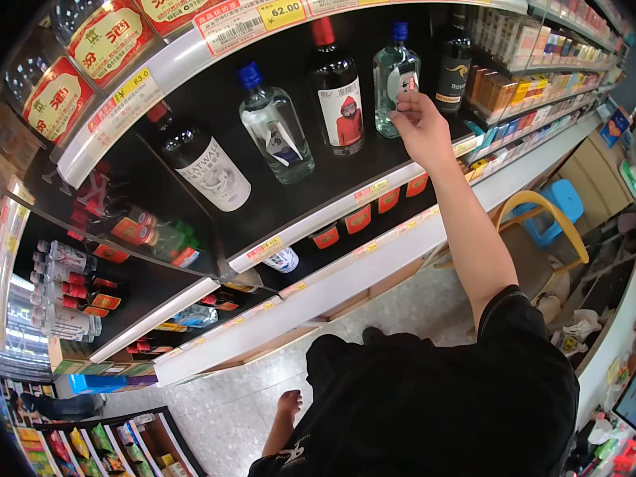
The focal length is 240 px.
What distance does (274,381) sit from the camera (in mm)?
1314

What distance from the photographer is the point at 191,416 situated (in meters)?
1.296

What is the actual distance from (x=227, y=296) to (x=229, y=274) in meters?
0.147

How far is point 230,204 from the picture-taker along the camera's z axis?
1.274 ft

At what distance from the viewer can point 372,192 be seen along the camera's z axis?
0.402 metres

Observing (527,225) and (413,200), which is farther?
(527,225)

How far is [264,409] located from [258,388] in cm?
16.2

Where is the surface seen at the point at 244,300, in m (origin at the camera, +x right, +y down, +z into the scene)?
(-0.219, 0.182, 0.683)

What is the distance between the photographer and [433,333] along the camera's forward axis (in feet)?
4.058

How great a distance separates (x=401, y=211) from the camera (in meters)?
0.749

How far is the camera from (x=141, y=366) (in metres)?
0.636

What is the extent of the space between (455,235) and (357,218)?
0.287 metres

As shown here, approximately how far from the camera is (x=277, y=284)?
67.5 centimetres

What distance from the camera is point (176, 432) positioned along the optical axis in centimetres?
120.6

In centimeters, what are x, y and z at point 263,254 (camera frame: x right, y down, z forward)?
(-9.3, 2.6, 40.9)

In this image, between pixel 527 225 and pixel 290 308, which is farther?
pixel 527 225

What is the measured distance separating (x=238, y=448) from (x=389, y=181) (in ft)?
6.025

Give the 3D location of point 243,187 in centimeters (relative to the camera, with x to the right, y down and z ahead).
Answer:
(-12.6, -8.7, 39.4)

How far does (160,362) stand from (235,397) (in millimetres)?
929

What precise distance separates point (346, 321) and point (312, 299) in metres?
0.815
